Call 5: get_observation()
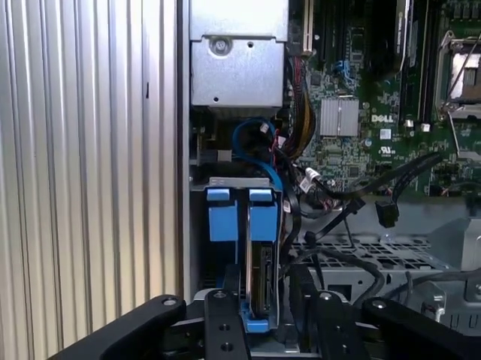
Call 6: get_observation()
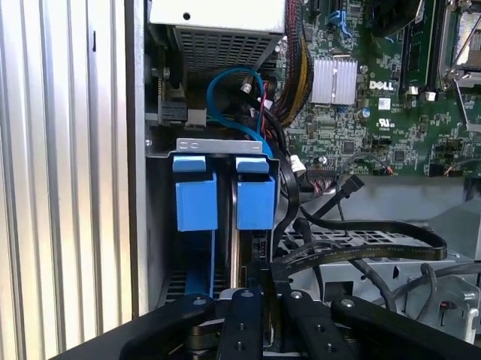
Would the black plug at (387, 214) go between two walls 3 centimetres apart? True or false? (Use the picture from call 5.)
True
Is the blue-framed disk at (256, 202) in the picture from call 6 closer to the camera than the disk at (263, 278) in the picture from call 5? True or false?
True
